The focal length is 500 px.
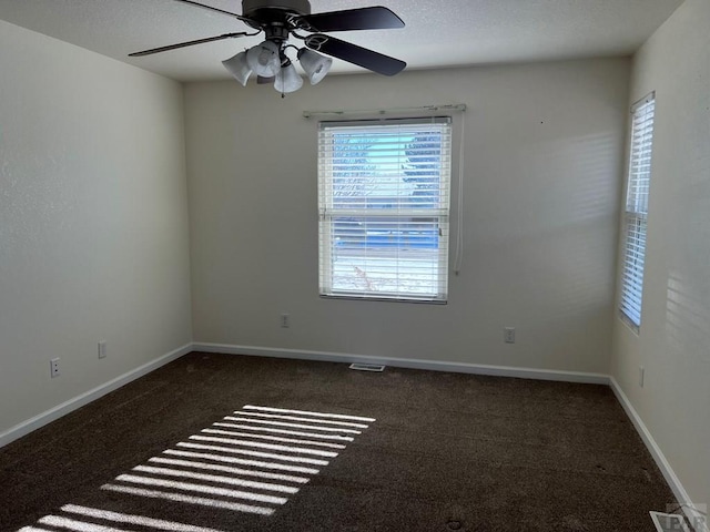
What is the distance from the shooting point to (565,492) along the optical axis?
2400 mm

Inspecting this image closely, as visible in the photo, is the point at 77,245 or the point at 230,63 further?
the point at 77,245

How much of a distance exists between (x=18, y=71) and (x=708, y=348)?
377cm

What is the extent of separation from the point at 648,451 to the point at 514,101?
2493mm

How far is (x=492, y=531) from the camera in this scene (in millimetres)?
2113

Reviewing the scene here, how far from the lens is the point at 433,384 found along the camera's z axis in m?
3.82

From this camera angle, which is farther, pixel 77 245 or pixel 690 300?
pixel 77 245

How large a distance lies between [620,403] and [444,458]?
4.87 ft

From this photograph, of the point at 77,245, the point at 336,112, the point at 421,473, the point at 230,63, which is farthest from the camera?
the point at 336,112

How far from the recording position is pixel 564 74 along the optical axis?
3.63m

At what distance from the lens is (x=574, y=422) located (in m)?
3.15

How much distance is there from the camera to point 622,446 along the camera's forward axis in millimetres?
2844

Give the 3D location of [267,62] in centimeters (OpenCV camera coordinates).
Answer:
(-36, -83, 206)

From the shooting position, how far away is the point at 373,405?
3.43 metres

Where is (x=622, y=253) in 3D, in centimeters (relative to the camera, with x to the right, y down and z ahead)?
(190, -9, 356)

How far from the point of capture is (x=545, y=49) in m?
3.32

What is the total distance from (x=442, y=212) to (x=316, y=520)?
2496mm

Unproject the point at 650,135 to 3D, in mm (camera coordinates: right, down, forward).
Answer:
(1789, -789, 3043)

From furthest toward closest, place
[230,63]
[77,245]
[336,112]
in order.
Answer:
1. [336,112]
2. [77,245]
3. [230,63]

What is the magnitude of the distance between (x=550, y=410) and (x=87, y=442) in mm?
2871

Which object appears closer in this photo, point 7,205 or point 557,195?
point 7,205

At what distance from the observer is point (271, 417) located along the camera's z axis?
3246mm

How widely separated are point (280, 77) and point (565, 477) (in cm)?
241
